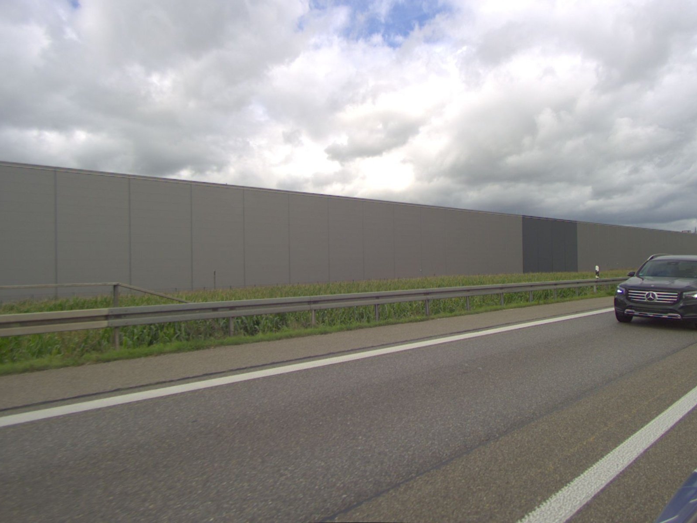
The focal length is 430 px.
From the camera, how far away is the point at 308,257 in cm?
6885

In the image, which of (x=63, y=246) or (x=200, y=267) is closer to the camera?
(x=63, y=246)

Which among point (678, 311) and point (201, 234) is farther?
point (201, 234)

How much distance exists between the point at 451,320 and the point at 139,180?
174 ft

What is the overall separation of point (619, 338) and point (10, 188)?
5704 centimetres

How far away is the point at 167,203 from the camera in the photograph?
56234 millimetres

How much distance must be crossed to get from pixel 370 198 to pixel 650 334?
2718 inches

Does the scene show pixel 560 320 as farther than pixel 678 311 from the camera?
Yes

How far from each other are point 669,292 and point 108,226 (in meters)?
55.9

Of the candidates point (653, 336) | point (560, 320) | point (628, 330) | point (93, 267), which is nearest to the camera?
point (653, 336)

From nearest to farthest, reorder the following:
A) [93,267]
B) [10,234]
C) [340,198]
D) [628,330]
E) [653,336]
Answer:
1. [653,336]
2. [628,330]
3. [10,234]
4. [93,267]
5. [340,198]

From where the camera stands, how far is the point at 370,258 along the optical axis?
7657cm

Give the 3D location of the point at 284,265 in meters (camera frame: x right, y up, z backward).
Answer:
(-9.76, -0.61, -66.46)

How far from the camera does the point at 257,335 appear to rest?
15846 millimetres

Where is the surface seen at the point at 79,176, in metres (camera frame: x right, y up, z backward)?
(-30.87, 9.44, -50.51)

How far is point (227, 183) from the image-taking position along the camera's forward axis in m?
61.0

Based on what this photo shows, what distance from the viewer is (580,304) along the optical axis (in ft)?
47.1

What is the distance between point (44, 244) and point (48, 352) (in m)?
44.3

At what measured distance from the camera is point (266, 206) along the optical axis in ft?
212

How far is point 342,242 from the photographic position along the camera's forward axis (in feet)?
239

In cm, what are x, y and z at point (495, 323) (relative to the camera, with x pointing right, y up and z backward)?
(346, -140, -1006)

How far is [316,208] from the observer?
229ft

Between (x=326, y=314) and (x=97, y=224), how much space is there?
1727 inches
